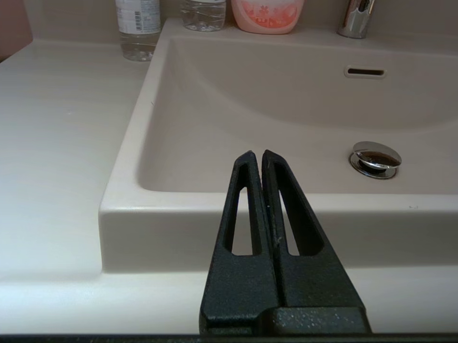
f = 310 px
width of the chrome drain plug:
59 millimeters
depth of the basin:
455 millimeters
